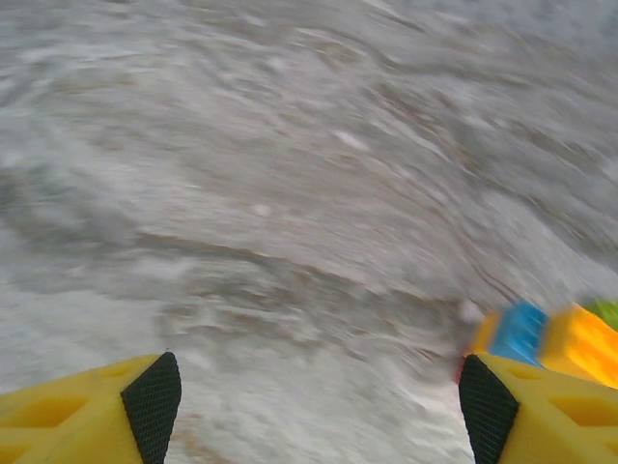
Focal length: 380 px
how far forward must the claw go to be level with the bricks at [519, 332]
9.1 centimeters
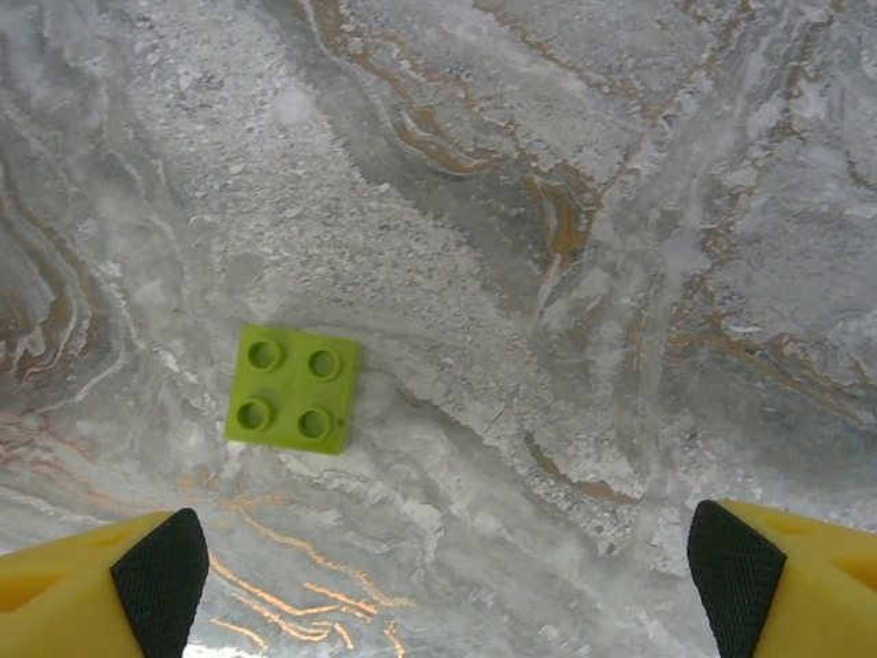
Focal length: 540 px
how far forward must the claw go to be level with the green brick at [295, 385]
5.4 centimeters
